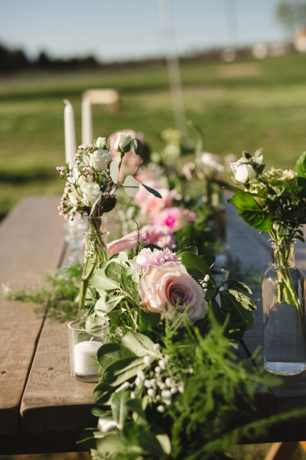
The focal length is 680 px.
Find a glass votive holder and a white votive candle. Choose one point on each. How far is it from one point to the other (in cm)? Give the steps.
Glass votive holder: pixel (86, 348), depth ≈ 78.0 cm
White votive candle: pixel (86, 357), depth ≈ 77.9 cm
Gap across the image ≈ 1.0 cm
Depth gap = 78.0 - 77.9 = 0.1 cm
Total distance = sqrt(gap across the image^2 + depth gap^2) = sqrt(1.0^2 + 0.1^2) = 1.0 cm
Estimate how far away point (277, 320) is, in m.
0.769
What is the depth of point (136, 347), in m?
0.723
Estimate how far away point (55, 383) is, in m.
0.787
